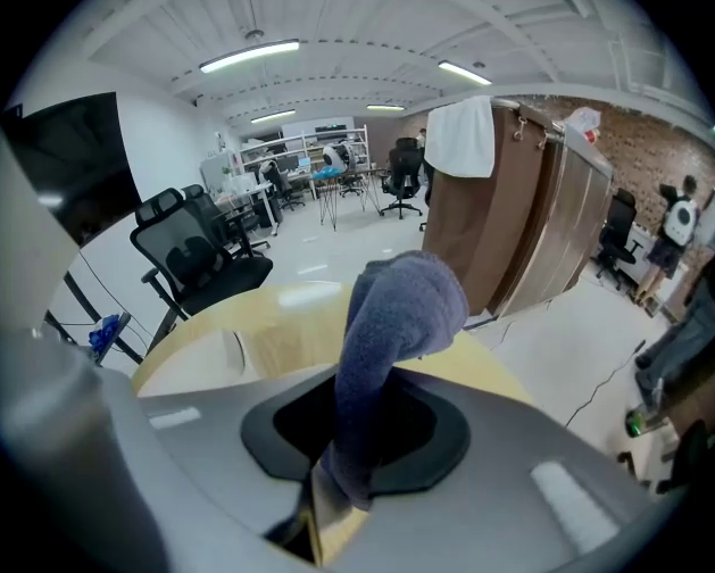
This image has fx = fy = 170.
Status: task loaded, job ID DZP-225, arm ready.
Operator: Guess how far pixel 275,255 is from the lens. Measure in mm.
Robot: 1989 mm
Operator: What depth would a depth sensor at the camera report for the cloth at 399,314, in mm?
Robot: 76 mm
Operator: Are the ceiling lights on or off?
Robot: They are on.
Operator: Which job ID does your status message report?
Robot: The status message reports job ID DZP-225.
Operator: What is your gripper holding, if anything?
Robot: My gripper is holding a bluish-grey piece of fabric.
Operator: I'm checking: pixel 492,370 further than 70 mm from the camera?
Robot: yes
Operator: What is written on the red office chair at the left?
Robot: The chair at the left is black, not red.
